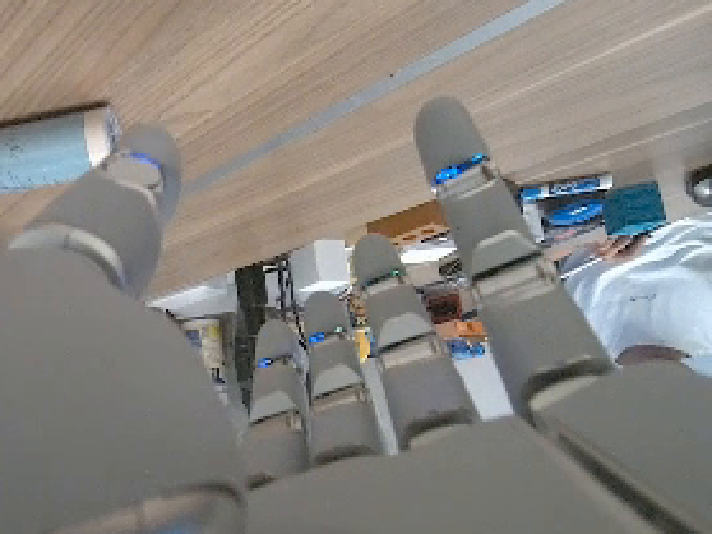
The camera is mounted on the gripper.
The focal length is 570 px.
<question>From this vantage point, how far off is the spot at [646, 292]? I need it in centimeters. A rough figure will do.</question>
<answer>about 164 centimetres</answer>
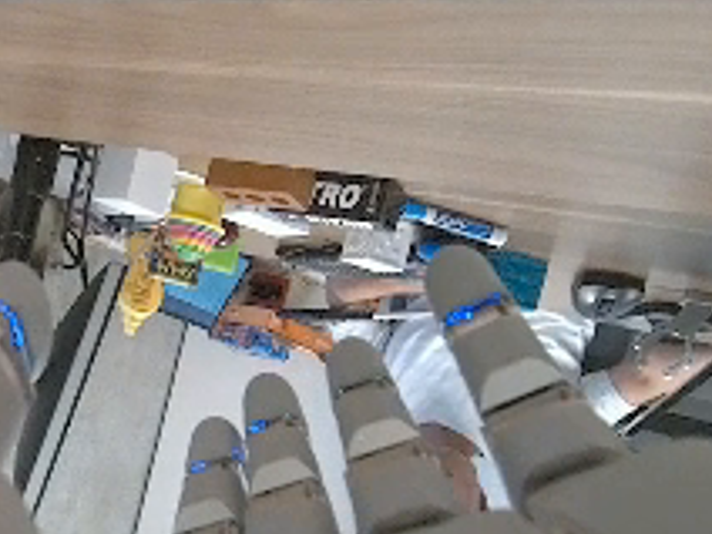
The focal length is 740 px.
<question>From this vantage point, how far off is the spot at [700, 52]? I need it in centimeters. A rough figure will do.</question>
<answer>about 38 centimetres</answer>
